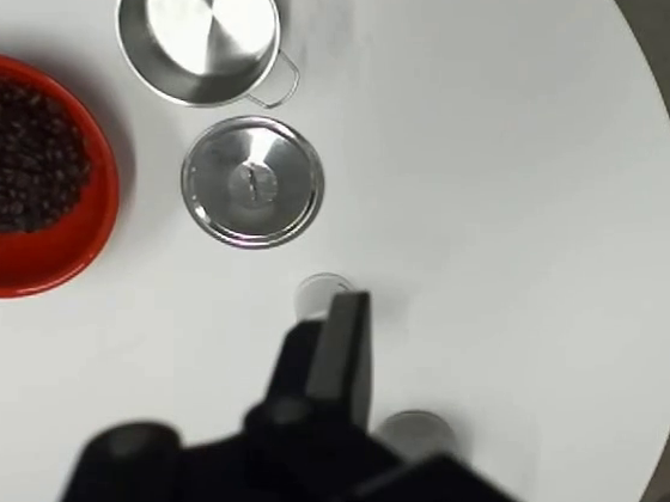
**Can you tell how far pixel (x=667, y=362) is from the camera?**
26.7 inches

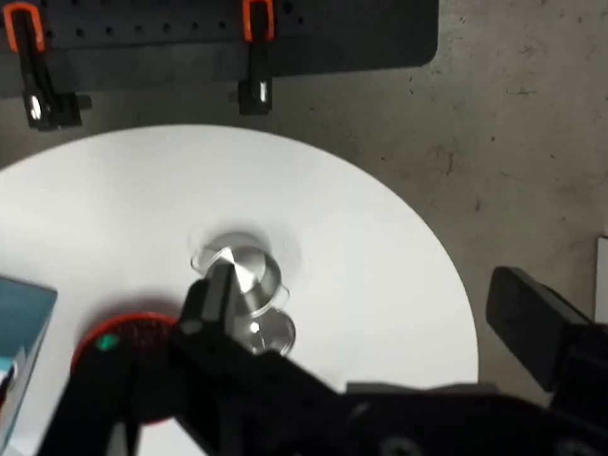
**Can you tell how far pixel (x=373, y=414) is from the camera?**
3.2 inches

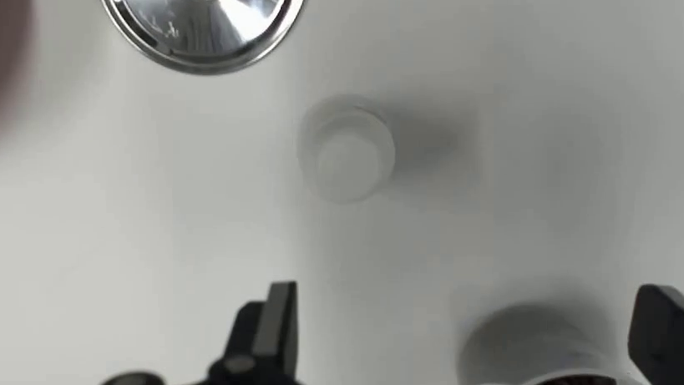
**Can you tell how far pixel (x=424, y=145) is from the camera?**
11.9 inches

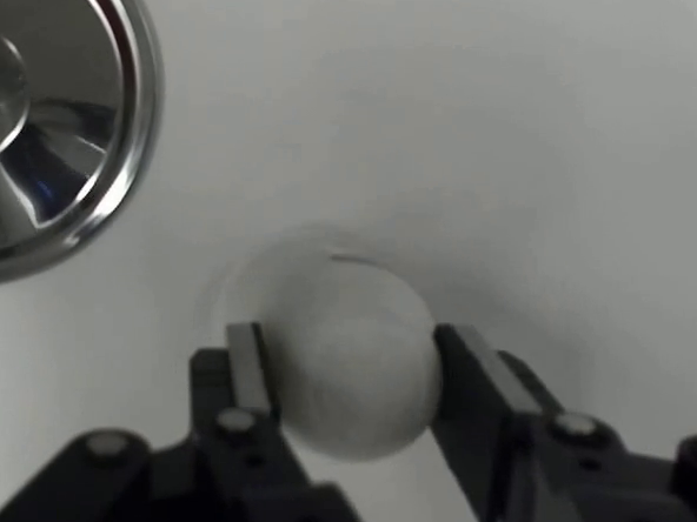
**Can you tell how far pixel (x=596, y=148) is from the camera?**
9.4 inches

